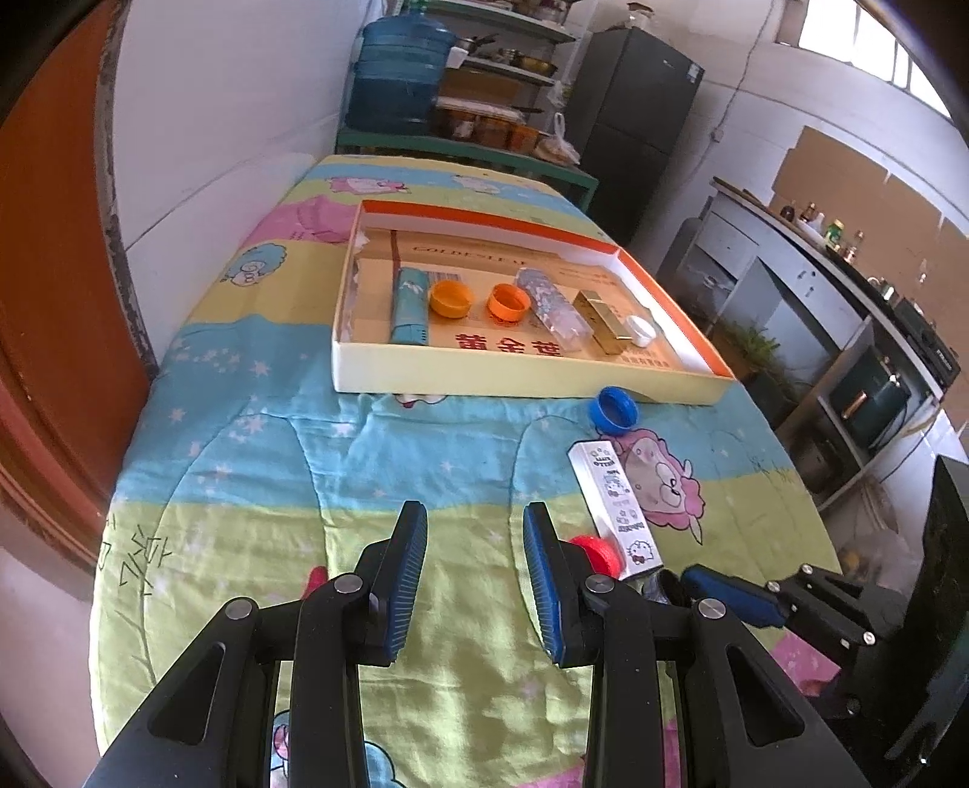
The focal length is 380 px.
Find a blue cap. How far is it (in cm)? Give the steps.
Position in the image: (613, 411)
Opposite edges: (597, 396), (630, 429)
Span in the image = sqrt((630 - 597)**2 + (429 - 396)**2) = 47 px
Real span ~ 2.9 cm
Depth = focal length * real span / span in the image = 380 * 2.9 / 47 = 23.4 cm
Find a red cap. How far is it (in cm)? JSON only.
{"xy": [604, 556], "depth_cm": 15.3}
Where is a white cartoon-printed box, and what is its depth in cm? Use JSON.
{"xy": [607, 491], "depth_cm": 17.8}
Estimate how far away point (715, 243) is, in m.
1.188
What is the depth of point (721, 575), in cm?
13.7
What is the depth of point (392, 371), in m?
0.183
